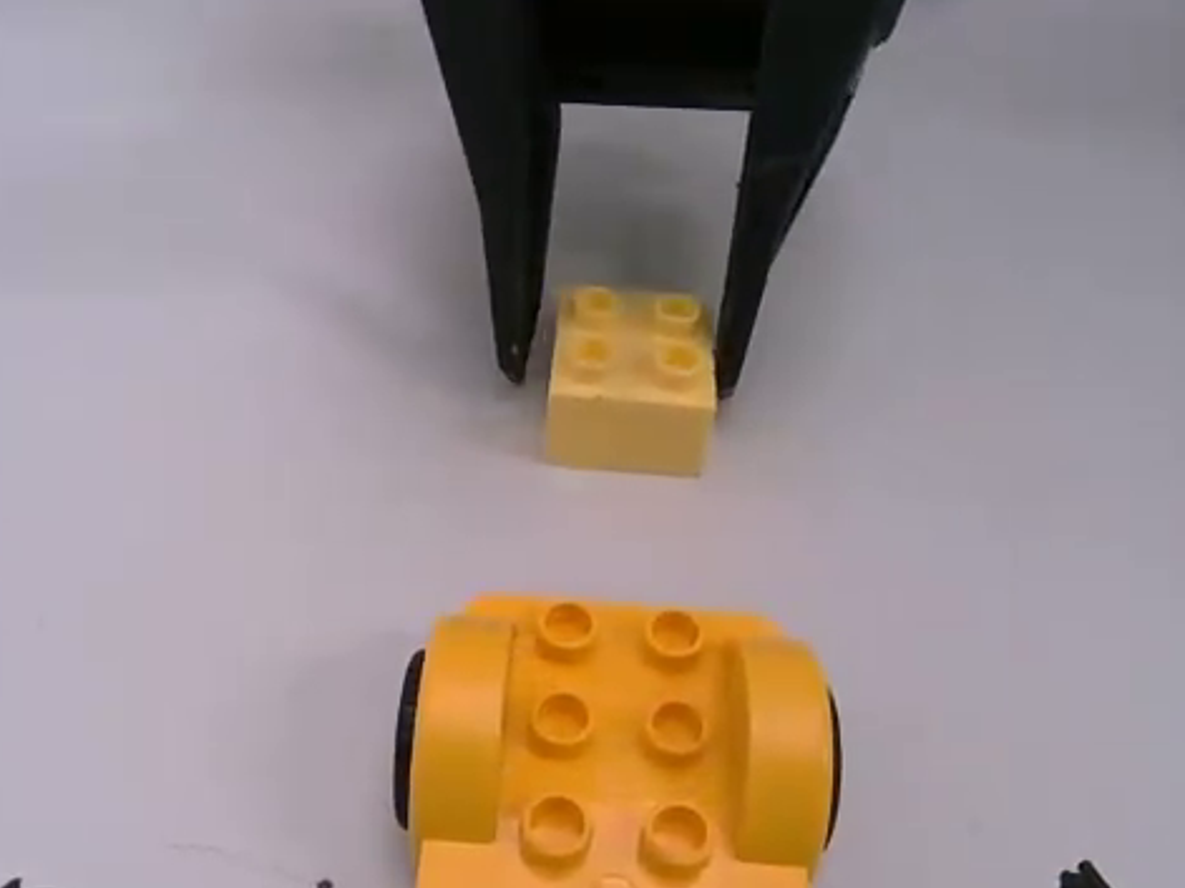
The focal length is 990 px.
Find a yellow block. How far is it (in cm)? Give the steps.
Pixel: (635, 368)
Edge pixels: (553, 374), (713, 387)
Size in the image = √((713 - 553)² + (387 - 374)²) = 161 px
Actual size ≈ 3.2 cm
Depth = focal length × actual size / size in the image = 990 × 3.2 / 161 = 19.7 cm
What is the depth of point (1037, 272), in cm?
25.6
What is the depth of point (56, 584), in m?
0.177
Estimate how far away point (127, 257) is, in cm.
23.9
